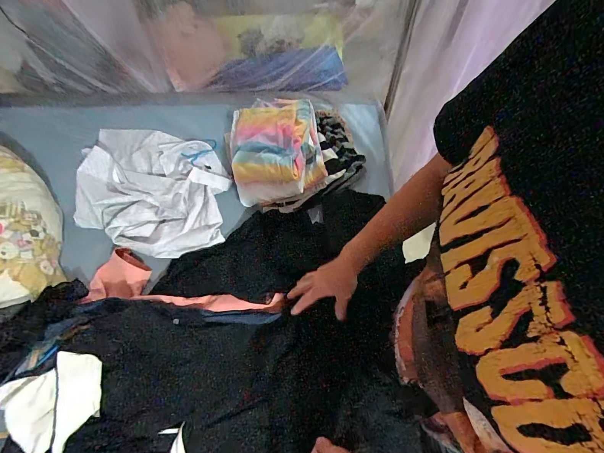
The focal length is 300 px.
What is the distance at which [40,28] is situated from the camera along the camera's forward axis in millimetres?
863

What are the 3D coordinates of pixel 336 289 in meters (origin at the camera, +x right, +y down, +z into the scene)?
(0.061, 0.112, 0.529)

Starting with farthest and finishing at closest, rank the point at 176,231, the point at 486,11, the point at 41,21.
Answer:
the point at 41,21 > the point at 176,231 > the point at 486,11

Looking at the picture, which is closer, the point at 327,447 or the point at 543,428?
the point at 543,428

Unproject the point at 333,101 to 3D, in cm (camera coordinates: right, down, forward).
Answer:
(10.5, -42.3, 100.6)

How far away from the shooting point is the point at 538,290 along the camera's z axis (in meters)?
0.16

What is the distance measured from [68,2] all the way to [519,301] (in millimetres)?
1119

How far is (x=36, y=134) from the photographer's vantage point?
917mm

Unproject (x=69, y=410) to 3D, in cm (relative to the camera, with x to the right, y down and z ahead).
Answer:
(-40.5, 32.0, 51.8)

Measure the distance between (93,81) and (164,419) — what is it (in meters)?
1.11

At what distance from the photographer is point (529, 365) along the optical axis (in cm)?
15.5

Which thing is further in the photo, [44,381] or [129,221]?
[129,221]

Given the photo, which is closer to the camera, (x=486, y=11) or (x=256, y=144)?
(x=486, y=11)

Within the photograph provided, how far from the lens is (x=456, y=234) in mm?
215

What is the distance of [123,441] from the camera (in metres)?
0.52

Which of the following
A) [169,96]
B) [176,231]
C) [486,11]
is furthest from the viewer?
[169,96]

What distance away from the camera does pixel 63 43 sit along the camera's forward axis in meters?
0.91

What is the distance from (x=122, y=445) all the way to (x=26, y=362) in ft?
0.77

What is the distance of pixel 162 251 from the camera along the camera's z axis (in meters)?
0.69

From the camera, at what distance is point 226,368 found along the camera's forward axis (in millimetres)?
579

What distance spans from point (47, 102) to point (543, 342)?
1613 mm

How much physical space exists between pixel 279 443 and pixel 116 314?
0.40 meters

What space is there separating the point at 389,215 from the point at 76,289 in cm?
68.1
